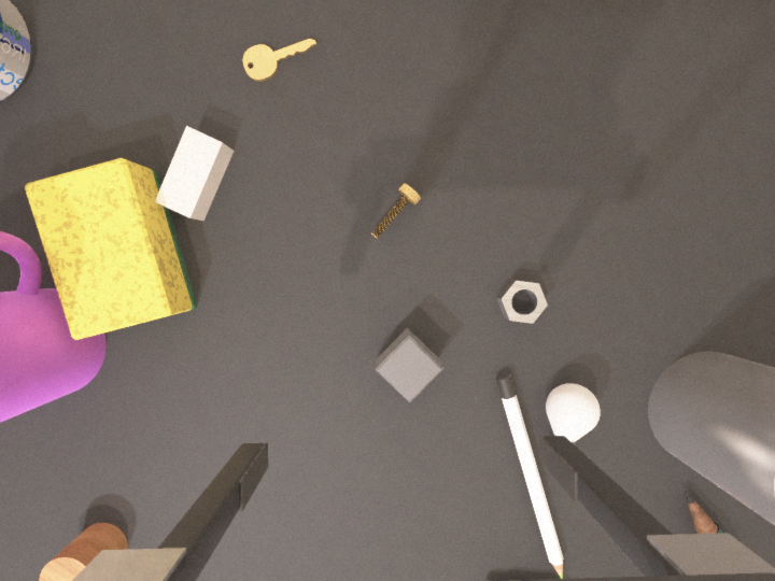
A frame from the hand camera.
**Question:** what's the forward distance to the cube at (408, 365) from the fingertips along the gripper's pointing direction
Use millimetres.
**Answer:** about 93 millimetres

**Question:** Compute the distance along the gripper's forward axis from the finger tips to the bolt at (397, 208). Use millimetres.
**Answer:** about 111 millimetres

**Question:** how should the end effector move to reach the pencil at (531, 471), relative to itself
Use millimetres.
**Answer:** 90 millimetres right, 63 millimetres down and 114 millimetres forward

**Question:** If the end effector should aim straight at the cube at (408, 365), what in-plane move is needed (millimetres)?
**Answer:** 7 millimetres right and 13 millimetres up

